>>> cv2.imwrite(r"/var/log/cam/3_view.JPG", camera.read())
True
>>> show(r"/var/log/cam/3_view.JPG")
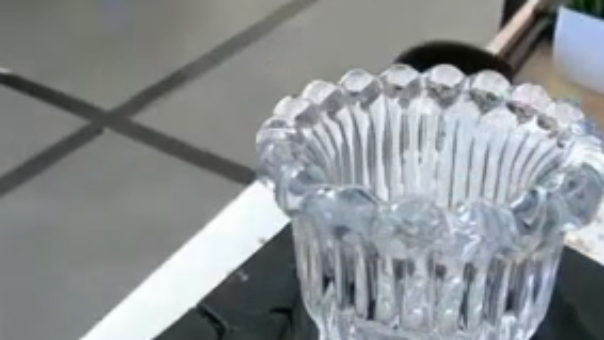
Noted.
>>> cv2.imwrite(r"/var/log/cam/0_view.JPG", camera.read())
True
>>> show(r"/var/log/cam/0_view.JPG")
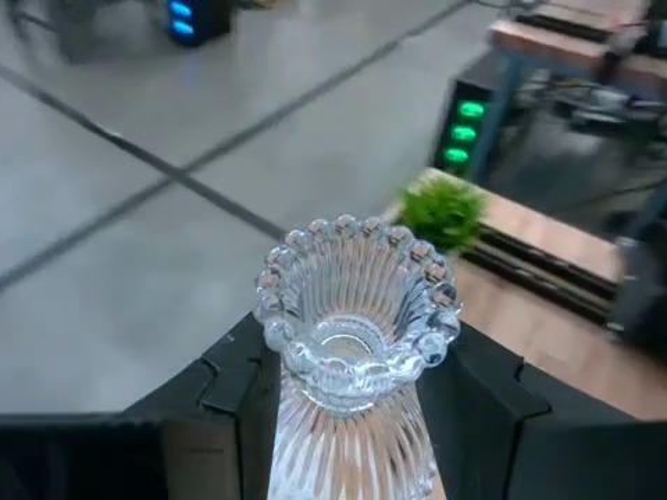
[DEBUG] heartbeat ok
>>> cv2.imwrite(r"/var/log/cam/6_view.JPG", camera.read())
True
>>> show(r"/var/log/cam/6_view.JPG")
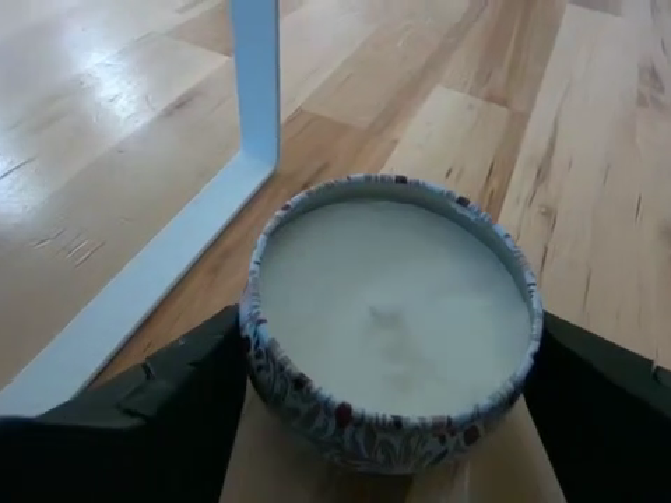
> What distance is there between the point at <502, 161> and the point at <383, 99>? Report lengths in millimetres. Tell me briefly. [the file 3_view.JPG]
Best guess: 18 mm.
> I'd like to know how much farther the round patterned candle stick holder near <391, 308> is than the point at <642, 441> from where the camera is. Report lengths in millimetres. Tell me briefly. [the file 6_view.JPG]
22 mm, approximately.
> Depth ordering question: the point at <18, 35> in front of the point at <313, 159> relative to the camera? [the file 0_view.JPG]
Nope
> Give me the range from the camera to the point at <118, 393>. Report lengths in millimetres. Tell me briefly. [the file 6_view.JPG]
Depth: 65 mm.
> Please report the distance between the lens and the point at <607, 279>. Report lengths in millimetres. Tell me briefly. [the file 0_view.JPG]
About 667 mm.
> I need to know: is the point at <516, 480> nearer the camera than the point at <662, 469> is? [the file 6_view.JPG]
Nope
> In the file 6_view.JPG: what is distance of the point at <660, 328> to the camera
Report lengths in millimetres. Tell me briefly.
Its depth is about 130 mm.
